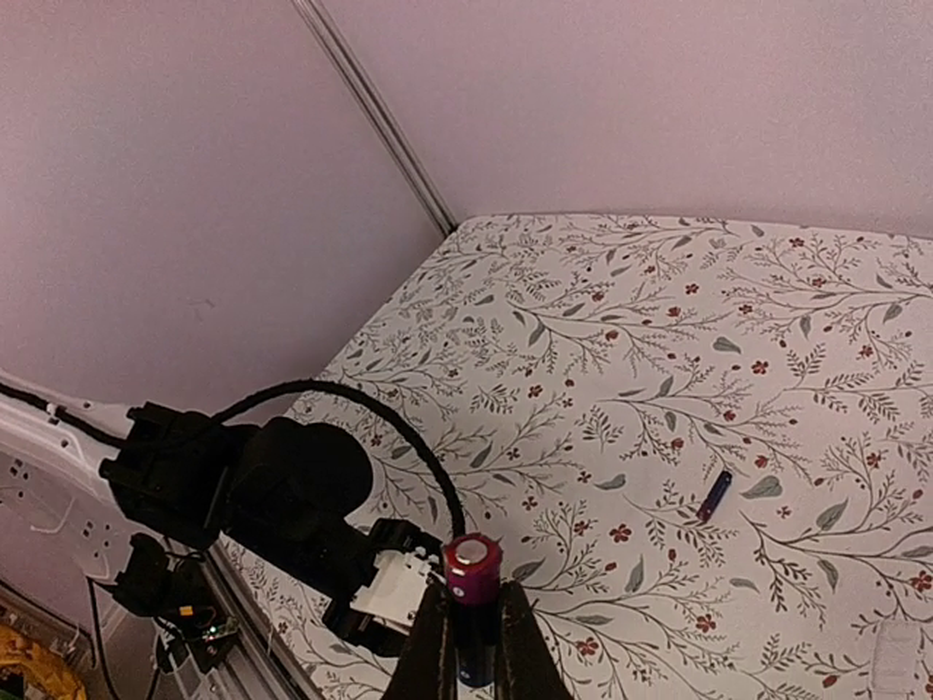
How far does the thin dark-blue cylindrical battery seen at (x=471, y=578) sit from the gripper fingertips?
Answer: Approximately 1.7 centimetres.
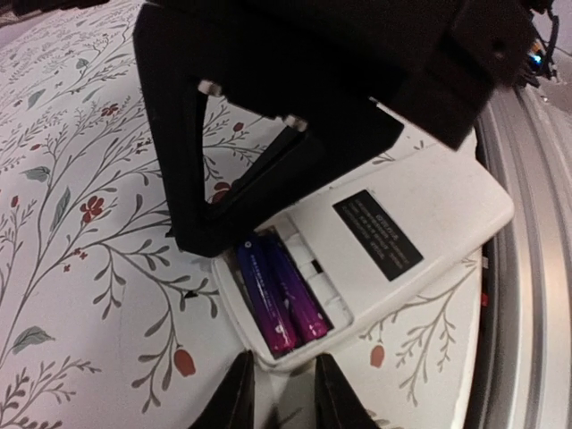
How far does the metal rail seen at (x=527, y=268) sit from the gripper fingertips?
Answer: Approximately 12.7 centimetres.
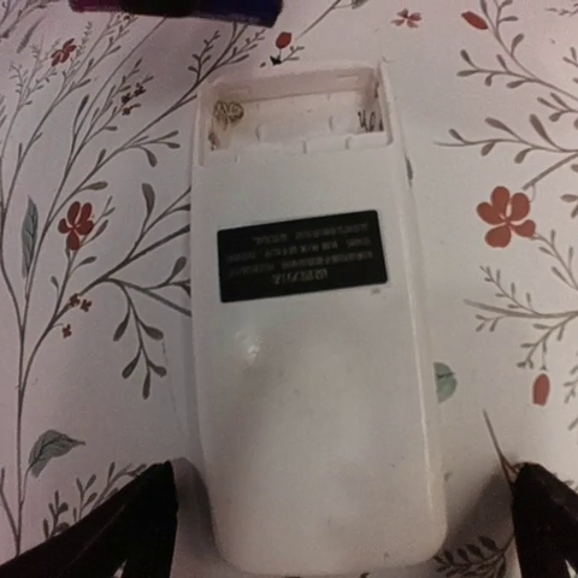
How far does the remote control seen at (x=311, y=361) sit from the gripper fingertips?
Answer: Approximately 3.7 centimetres.
